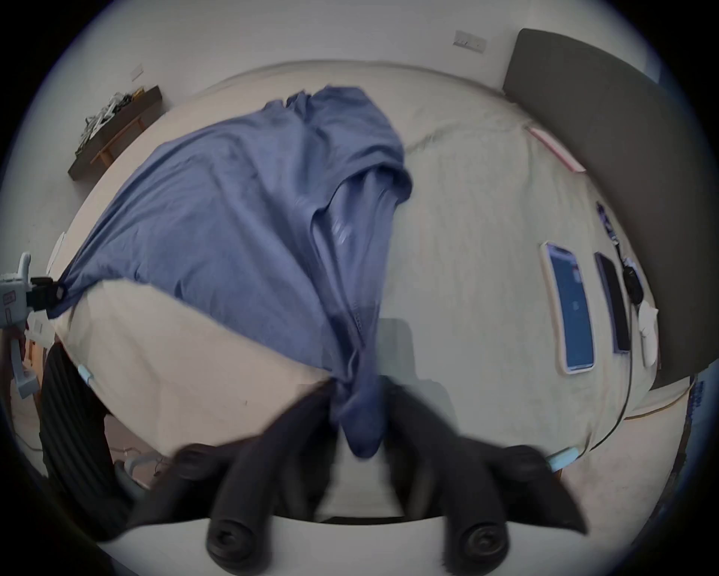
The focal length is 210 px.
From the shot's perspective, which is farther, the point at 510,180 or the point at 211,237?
the point at 510,180

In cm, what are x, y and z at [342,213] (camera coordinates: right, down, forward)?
(-1.5, -6.5, 17.7)

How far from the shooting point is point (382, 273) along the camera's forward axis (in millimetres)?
165

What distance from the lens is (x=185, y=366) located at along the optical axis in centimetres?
13.2

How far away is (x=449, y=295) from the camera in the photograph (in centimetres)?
16.7

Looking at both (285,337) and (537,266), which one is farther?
(537,266)

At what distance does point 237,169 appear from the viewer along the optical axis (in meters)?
0.209

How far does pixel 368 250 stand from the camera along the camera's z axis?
0.168m

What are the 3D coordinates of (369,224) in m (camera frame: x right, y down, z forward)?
(0.008, -0.055, 0.177)

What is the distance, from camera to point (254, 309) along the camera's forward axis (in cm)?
14.7

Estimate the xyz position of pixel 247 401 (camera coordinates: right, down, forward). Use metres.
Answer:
(-0.083, 0.083, 0.128)

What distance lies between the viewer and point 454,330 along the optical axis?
15.5 cm

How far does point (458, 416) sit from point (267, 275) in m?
0.181

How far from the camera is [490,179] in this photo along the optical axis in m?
0.236

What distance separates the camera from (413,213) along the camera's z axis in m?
0.199

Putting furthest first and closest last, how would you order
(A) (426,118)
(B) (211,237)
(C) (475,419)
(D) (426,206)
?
(A) (426,118) > (D) (426,206) > (B) (211,237) > (C) (475,419)

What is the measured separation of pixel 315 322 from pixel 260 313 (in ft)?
0.144

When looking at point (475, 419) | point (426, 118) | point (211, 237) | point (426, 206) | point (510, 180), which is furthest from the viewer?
point (426, 118)

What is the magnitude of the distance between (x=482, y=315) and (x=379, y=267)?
98mm

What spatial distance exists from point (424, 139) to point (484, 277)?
0.787 feet

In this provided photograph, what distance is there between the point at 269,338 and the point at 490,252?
0.214 meters

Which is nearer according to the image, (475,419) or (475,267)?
(475,419)

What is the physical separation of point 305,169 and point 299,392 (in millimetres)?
210
